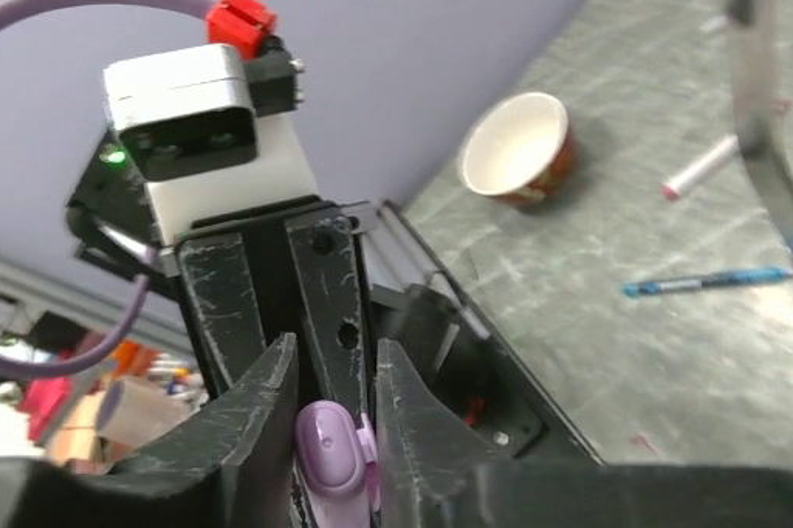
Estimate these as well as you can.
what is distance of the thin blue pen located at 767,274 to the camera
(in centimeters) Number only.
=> 43.5
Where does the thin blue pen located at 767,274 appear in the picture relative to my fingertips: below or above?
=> above
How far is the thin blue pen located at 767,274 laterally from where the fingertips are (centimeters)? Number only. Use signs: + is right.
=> 29.7
